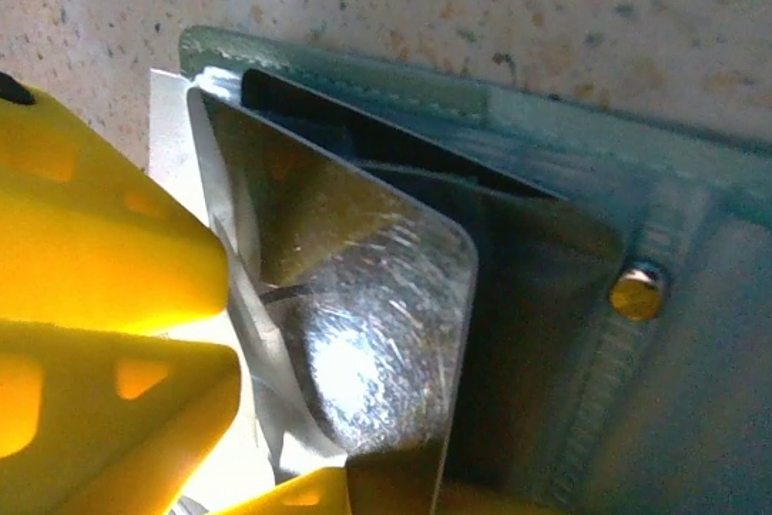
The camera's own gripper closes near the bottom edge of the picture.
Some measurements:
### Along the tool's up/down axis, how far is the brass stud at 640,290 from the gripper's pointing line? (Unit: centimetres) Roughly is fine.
Move 5 centimeters up.

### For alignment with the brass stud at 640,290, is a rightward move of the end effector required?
Yes.

